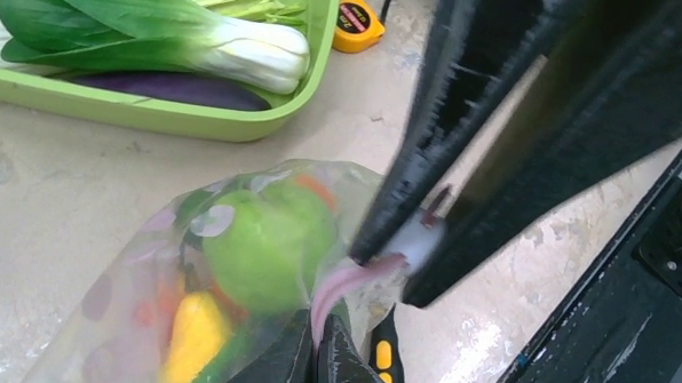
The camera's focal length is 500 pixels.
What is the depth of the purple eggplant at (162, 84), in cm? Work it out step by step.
Real size ≈ 14.2 cm
Endpoints: (88, 74), (264, 99)
Size in pixels = √((264 − 88)² + (99 − 74)²) = 178 px
Depth = focal length × real size / size in pixels = 500 × 14.2 / 178 = 39.9 cm
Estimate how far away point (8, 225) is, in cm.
39.0
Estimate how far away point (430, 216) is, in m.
0.10
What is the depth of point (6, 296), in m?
0.37
